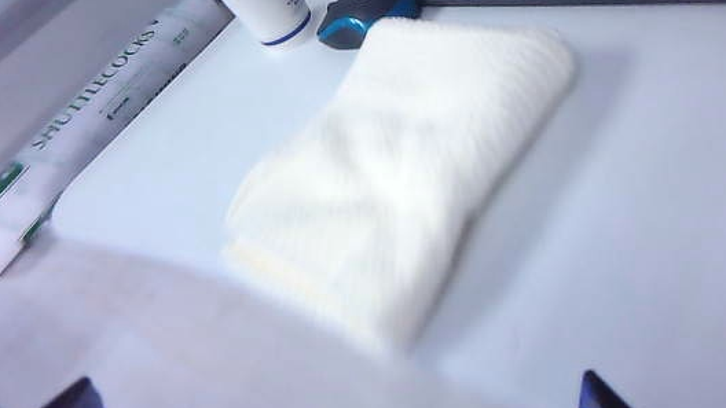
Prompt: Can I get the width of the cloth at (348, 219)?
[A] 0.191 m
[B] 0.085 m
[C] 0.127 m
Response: [A] 0.191 m

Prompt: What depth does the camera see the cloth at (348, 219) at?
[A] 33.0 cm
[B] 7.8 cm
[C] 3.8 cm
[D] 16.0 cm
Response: [A] 33.0 cm

